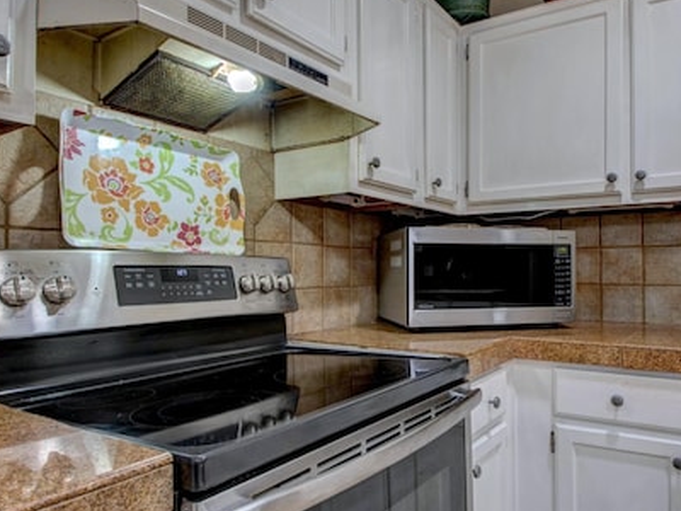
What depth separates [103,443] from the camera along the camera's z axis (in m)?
0.66

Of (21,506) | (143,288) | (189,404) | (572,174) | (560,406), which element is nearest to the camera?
(21,506)

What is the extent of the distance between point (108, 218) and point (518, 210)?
1.31 meters

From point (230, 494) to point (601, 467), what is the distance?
3.77 feet

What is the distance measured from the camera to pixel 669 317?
1.78 m

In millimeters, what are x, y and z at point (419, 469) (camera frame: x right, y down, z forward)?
(156, 416, 1015)

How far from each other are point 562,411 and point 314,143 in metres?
1.03

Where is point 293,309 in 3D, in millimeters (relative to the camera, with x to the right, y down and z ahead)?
(-123, 151, 1517)

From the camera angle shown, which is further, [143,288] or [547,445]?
[547,445]

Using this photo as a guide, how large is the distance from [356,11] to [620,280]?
4.31 ft

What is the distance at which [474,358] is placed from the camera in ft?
4.18

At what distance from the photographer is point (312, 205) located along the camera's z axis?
1.79 meters

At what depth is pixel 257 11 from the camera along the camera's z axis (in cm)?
121

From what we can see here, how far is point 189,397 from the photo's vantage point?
0.97 metres

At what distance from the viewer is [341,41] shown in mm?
1456

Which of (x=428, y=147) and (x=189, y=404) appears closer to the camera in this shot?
(x=189, y=404)

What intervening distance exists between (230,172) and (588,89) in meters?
1.19

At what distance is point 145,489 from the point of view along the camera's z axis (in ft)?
1.91

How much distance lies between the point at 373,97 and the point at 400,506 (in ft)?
3.69

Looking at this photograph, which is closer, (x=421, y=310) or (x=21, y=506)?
(x=21, y=506)

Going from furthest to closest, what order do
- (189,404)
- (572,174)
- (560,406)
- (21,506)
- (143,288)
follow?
1. (572,174)
2. (560,406)
3. (143,288)
4. (189,404)
5. (21,506)

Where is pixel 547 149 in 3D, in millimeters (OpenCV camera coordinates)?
(724, -372, 1795)

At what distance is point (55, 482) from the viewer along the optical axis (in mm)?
542
